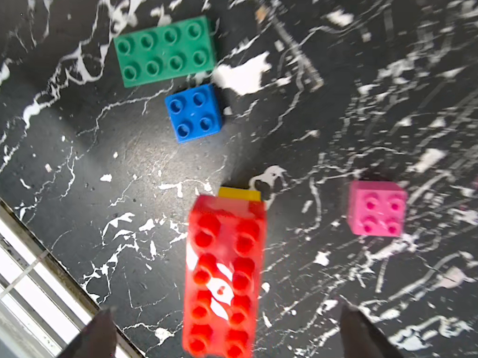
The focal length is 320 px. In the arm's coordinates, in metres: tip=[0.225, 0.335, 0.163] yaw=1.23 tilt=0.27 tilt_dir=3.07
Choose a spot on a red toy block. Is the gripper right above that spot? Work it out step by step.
Red toy block: pixel (227, 222)
Where the gripper would land: (240, 265)
Gap right in the image ≈ -0.005 m
Gap up in the image ≈ 0.017 m
Image right, in the arm's axes = (cos(yaw), sin(yaw)) = (cos(1.23), sin(1.23)) = (0.334, 0.942)
Image up, in the arm's axes = (-sin(yaw), cos(yaw)) = (-0.942, 0.334)
Move = gap right × image right + gap up × image up = -0.005 × (0.334, 0.942) + 0.017 × (-0.942, 0.334) = (-0.018, 0.001) m
Target = tip + move = (0.225, 0.335) + (-0.018, 0.001) = (0.207, 0.336) m
Distance to move = √((-0.018)² + 0.001²) = 0.018 m
Lined up (within 0.02 m)? 0.018 < 0.02, so yes
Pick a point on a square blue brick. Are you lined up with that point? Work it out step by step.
Square blue brick: pixel (193, 107)
Where the gripper would land: (240, 265)
Gap right in the image ≈ -0.038 m
Gap up in the image ≈ 0.050 m
Image right, in the arm's axes = (cos(yaw), sin(yaw)) = (cos(1.23), sin(1.23)) = (0.334, 0.942)
Image up, in the arm's axes = (-sin(yaw), cos(yaw)) = (-0.942, 0.334)
Move = gap right × image right + gap up × image up = -0.038 × (0.334, 0.942) + 0.050 × (-0.942, 0.334) = (-0.060, -0.019) m
Target = tip + move = (0.225, 0.335) + (-0.060, -0.019) = (0.165, 0.316) m
Distance to move = √((-0.060)² + (-0.019)²) = 0.063 m
Lined up (within 0.02 m)? 0.063 ≥ 0.02, so no
